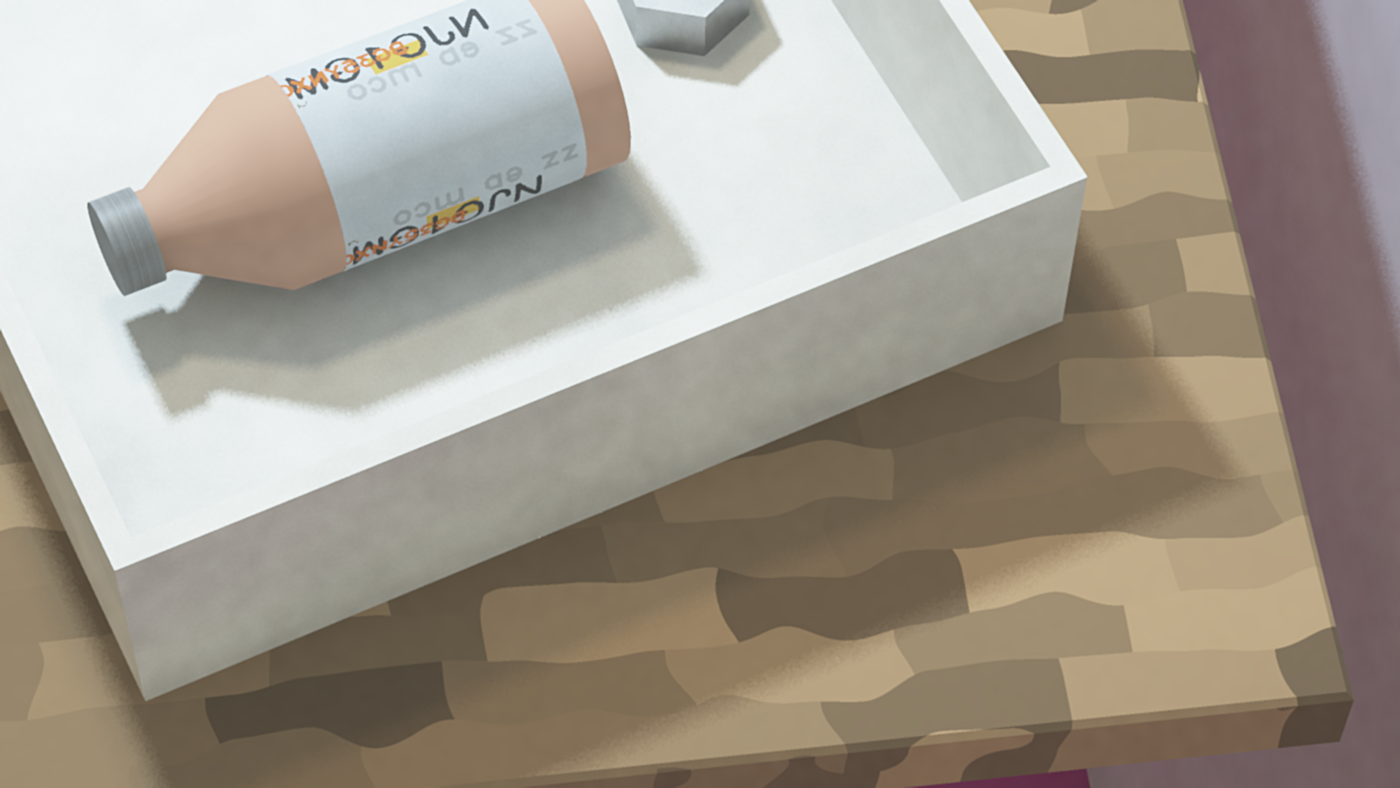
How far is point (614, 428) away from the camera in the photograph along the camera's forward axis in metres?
1.07

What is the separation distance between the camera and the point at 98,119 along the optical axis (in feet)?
3.86

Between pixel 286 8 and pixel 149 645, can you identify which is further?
pixel 286 8

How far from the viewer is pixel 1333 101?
139.3 cm

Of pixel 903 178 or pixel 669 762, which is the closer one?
pixel 669 762

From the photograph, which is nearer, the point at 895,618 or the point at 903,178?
the point at 895,618

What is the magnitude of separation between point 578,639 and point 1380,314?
40.4 cm

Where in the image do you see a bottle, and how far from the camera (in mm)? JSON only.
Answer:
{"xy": [375, 148], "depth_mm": 1102}

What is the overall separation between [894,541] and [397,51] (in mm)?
207

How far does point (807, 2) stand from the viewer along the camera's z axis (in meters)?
1.21

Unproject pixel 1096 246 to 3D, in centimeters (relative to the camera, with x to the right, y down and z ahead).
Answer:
(12.3, -4.6, 116.0)

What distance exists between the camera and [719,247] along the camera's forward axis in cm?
115.4

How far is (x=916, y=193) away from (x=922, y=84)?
3.4 centimetres

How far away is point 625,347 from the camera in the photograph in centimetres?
104.8

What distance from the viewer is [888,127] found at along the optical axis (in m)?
1.18

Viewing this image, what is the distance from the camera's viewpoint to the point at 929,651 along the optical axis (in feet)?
3.55

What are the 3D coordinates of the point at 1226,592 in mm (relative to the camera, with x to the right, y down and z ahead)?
(154, 58, 1095)

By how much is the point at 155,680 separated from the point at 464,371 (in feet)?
0.45
